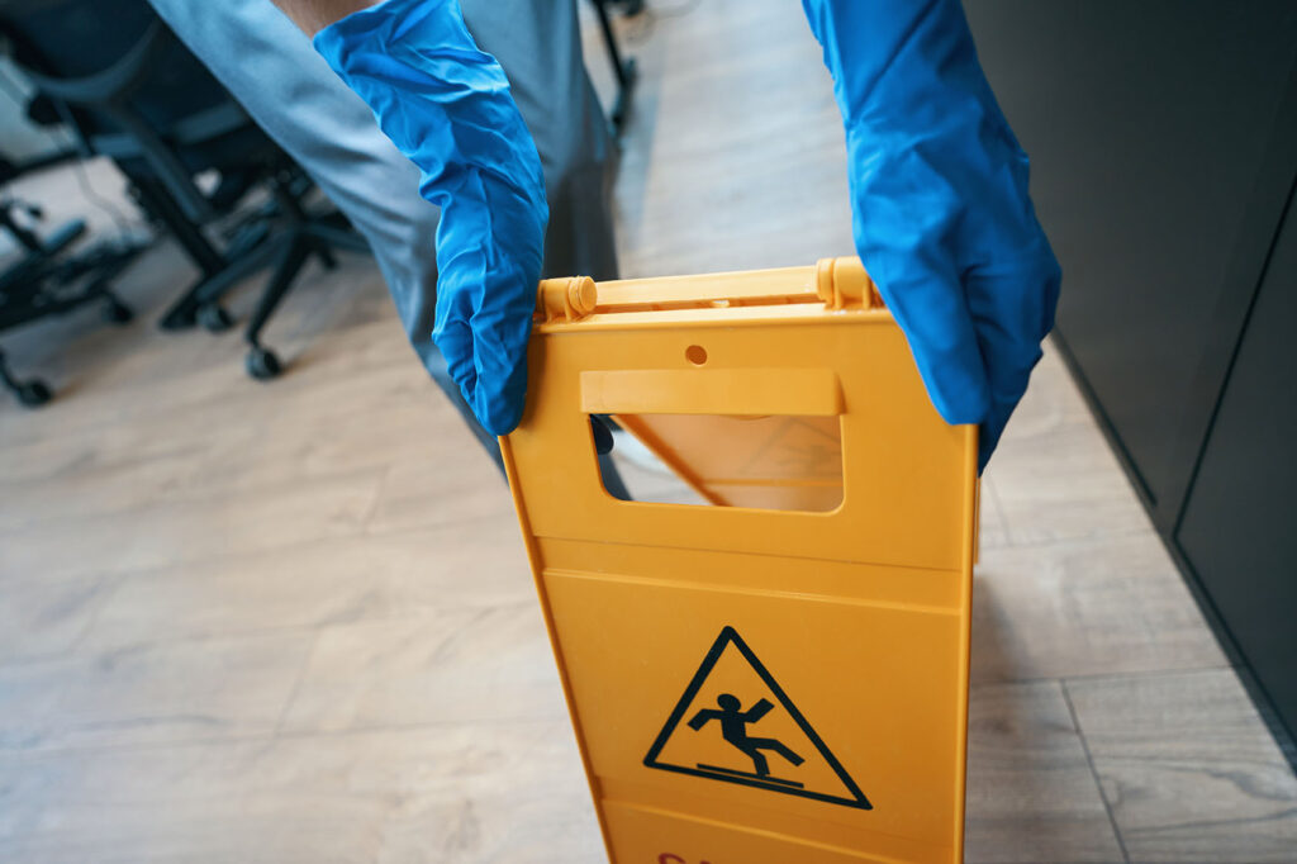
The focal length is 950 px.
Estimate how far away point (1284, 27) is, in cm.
54.4
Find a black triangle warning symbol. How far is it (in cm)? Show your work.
Location: (749, 734)
Opposite edges: (684, 694), (870, 808)
Size in the image = sqrt((870 - 684)^2 + (808 - 694)^2) = 218 px
True size: about 12.8 cm
Depth = focal length * true size / size in the image = 950 * 12.8 / 218 = 55.8 cm
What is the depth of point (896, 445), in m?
0.454
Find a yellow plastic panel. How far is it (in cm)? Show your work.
Location: (751, 587)
Opposite edges: (694, 280), (813, 862)
Size in the image = sqrt((813 - 694)^2 + (862 - 280)^2) = 594 px
True size: about 32.6 cm
Depth = focal length * true size / size in the image = 950 * 32.6 / 594 = 52.1 cm
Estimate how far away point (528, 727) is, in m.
0.782
